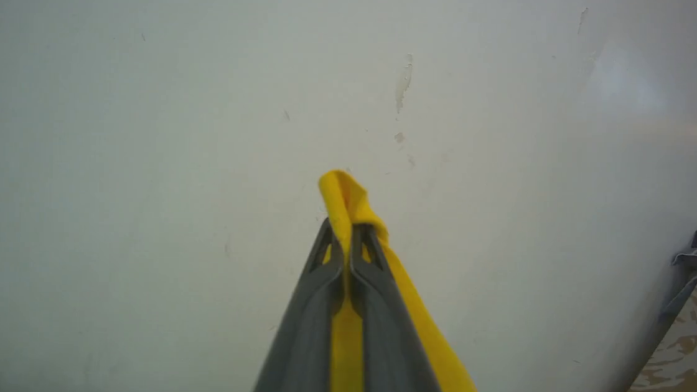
Question: camera to point (665,127) distance pls
Round it. Say it as you would aloud.
Answer: Sixty-eight centimetres

Question: Which is closest to the camera between point (596,159) and point (302,38)?
Answer: Point (302,38)

Question: Let me check the distance from the pale wall at (208,87) to point (485,311). Round it. Say it as you would aloud.
Answer: Sixty-five centimetres

Question: Could you estimate how far point (485,311) is from the camera? Round it. Say it as you would aloud.
Answer: Sixty-four centimetres

